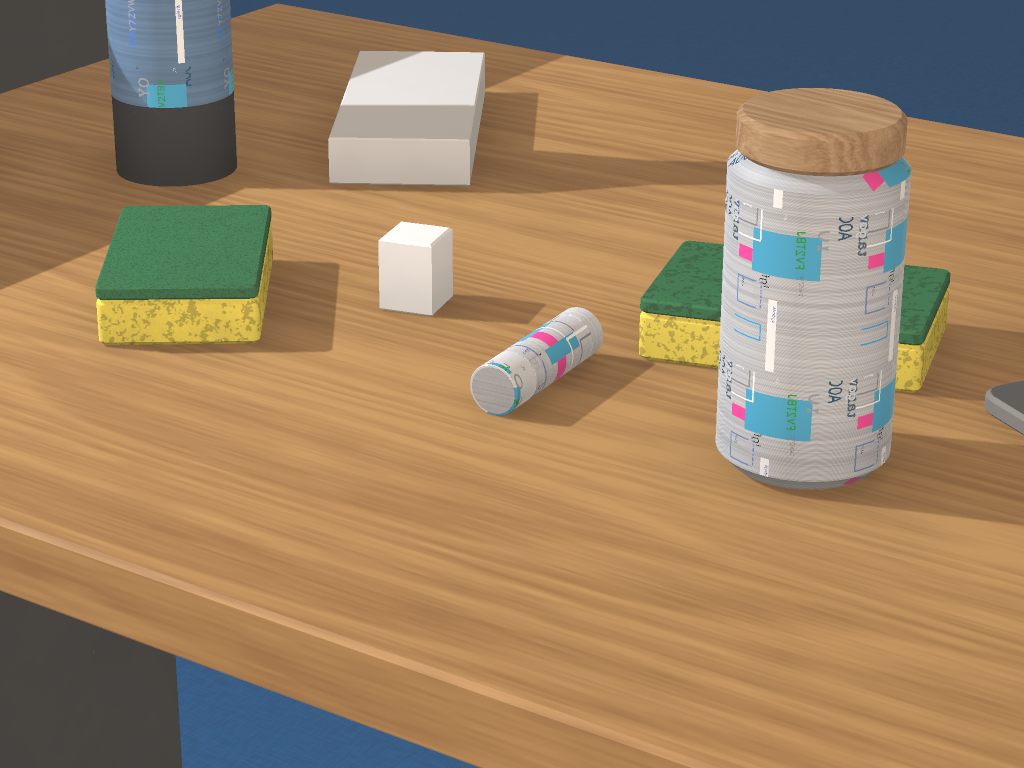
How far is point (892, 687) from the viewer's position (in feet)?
2.368

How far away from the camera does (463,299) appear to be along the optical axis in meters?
1.019

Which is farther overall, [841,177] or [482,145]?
[482,145]

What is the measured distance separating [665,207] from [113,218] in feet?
0.860

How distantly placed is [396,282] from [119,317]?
0.387ft

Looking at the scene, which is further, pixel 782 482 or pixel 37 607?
pixel 37 607

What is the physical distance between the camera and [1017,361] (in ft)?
3.145

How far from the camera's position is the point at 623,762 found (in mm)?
698

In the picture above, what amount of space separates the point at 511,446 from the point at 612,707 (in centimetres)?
18.9

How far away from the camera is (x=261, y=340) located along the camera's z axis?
0.976 meters

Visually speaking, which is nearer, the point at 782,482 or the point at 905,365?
the point at 782,482

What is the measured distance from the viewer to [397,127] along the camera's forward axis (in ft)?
3.833

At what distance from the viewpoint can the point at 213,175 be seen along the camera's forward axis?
1.164 meters

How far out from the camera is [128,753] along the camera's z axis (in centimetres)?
174.8

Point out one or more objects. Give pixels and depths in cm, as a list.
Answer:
- block [415, 268]: 99.4 cm
- battery [536, 361]: 91.2 cm

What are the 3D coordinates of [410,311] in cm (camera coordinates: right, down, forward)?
(-4.3, -3.1, 100.2)

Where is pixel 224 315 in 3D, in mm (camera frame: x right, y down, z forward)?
(-117, -28, 965)

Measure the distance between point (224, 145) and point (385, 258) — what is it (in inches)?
7.89
